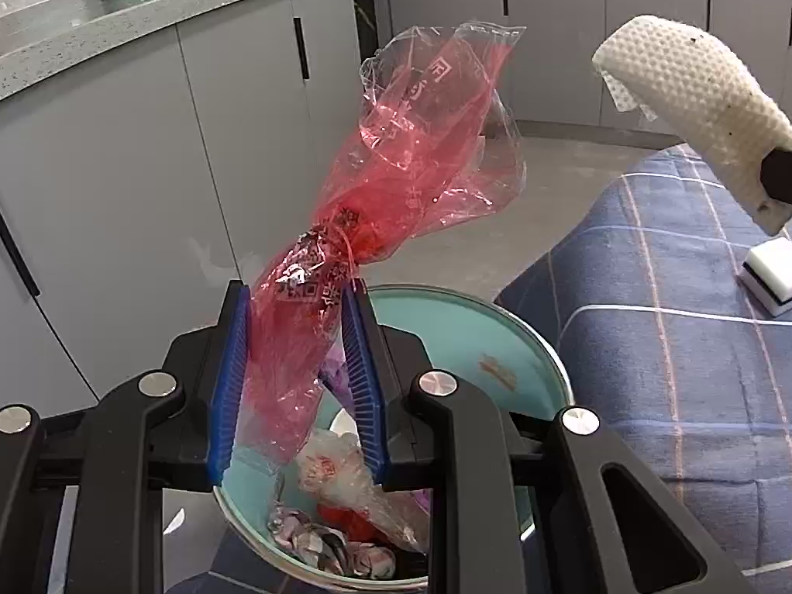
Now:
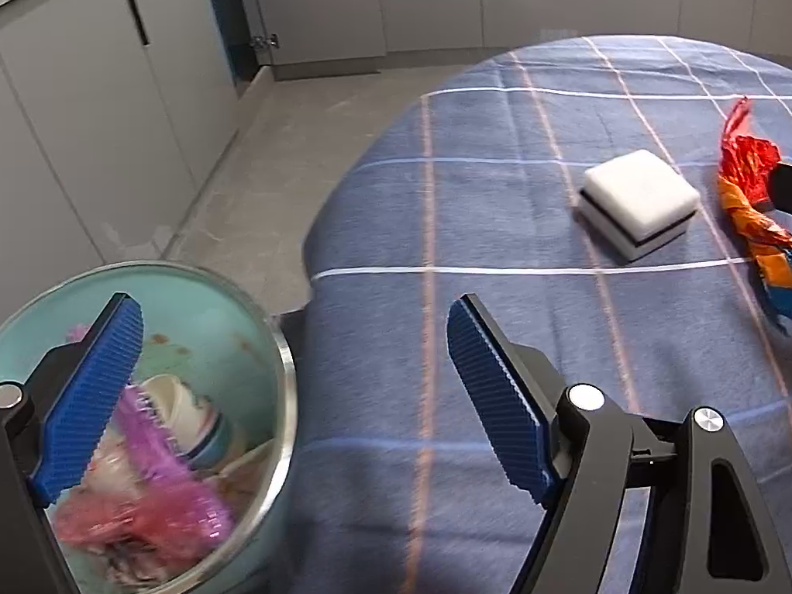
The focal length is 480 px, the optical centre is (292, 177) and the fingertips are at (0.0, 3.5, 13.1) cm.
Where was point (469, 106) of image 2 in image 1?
[658, 189]
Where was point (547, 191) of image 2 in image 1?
[719, 261]
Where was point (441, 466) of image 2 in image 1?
[688, 437]
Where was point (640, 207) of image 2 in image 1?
[784, 278]
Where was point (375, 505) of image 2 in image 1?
[656, 463]
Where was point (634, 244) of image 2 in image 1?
[778, 304]
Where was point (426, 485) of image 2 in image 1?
[681, 449]
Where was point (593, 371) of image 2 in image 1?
[759, 384]
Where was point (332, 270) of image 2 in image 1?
[592, 305]
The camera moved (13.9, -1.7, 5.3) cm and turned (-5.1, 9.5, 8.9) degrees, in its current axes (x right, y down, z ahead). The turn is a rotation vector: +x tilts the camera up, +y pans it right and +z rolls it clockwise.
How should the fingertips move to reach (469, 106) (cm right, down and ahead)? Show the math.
In image 1: (658, 189)
Lens distortion: too large to triangulate
Estimated depth ~ 34.1 cm
Right of the camera ~ 13.3 cm
Down from the camera ~ -5.3 cm
From the fingertips = (right, down, depth) - fingertips = (13.3, -5.3, 34.1) - (0.0, 3.5, 13.1) = (13.3, -8.8, 21.0) cm
Between the fingers? no
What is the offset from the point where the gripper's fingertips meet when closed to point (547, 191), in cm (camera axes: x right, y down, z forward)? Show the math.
In image 1: (719, 261)
Lens distortion: too large to triangulate
Estimated depth ~ 25.7 cm
Right of the camera ~ 15.2 cm
Down from the camera ~ 0.8 cm
From the fingertips = (right, down, depth) - fingertips = (15.2, 0.8, 25.7) - (0.0, 3.5, 13.1) = (15.2, -2.7, 12.6) cm
Between the fingers? no
